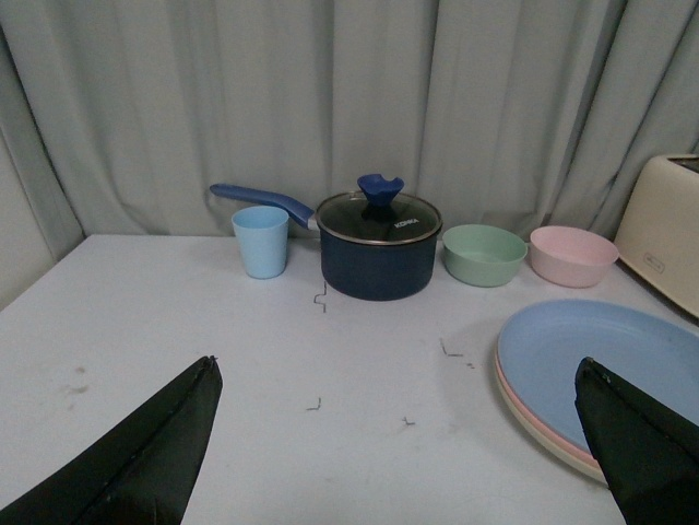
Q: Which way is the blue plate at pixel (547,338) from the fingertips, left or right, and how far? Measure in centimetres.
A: 21.6 centimetres right.
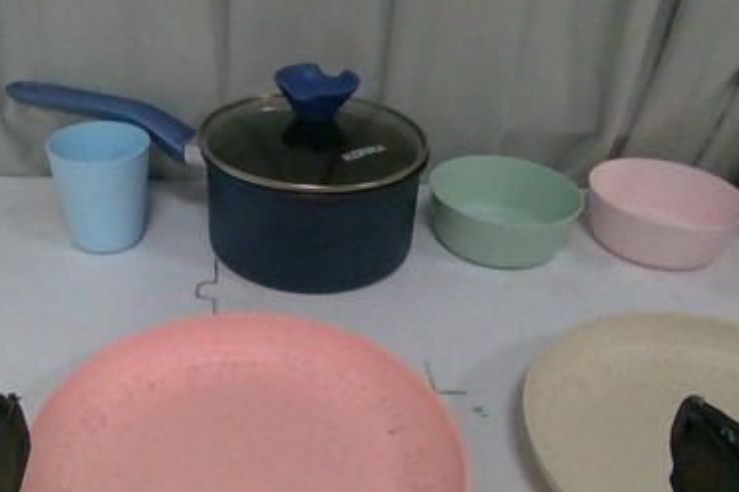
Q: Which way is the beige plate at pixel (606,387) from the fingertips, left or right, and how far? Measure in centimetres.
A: 20.2 centimetres right.
